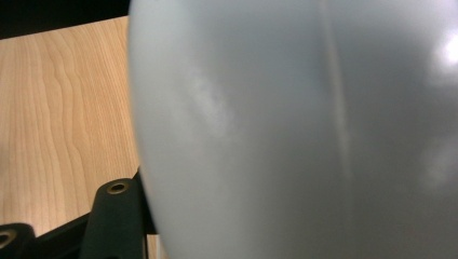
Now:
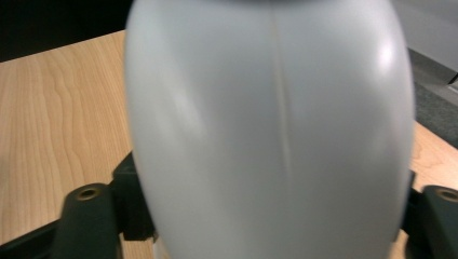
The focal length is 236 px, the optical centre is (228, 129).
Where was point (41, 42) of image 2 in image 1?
[36, 11]
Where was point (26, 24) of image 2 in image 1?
out of view
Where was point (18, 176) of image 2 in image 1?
[19, 166]
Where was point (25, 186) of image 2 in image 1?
[25, 176]
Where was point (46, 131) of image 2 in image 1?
[46, 120]
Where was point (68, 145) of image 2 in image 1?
[68, 137]
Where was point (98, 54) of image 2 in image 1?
[100, 41]
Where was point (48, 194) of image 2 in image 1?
[48, 187]
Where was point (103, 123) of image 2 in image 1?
[103, 117]
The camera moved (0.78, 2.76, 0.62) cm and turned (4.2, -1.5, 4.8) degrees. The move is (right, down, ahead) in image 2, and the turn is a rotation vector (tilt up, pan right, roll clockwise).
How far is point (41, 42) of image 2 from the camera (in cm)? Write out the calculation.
Same point in image 1: (36, 11)
Lens distortion: small
Without the rotation = (36, 11) rotated by (-4.2, 1.5, -4.8) degrees = (44, 49)
Parallax in y = 49 - 42 = 7 px, too small to triangulate
Estimated depth ≈ 102.5 cm
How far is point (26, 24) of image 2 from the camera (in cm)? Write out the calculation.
Same point in image 1: out of view, so can't triangulate
Estimated depth ≈ 95.8 cm
